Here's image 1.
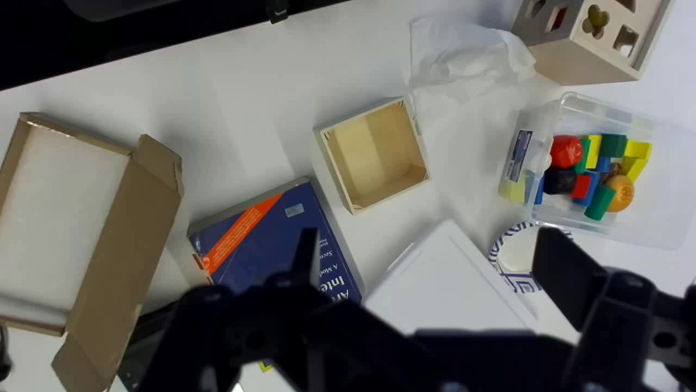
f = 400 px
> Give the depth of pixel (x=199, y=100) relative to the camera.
21.6 inches
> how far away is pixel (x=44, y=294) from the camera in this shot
20.9 inches
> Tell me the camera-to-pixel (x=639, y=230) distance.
31.3 inches
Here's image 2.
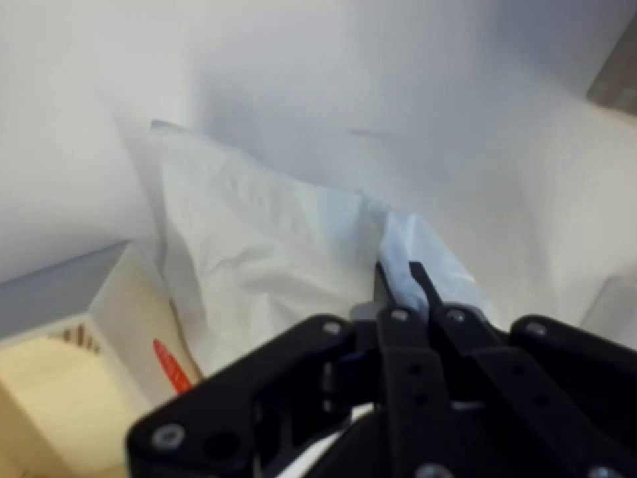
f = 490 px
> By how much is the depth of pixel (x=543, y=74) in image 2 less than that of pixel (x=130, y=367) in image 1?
12.3 inches
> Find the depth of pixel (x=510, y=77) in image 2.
8.1 inches
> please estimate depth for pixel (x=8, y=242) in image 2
8.7 inches
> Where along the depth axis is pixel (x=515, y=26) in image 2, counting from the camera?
7.8 inches
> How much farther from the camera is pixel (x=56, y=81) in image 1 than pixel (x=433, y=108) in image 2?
11.4 inches
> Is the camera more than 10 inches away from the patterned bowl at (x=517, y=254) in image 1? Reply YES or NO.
YES
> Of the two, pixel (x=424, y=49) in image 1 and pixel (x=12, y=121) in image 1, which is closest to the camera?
pixel (x=12, y=121) in image 1
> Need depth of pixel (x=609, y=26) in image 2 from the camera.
8.0 inches
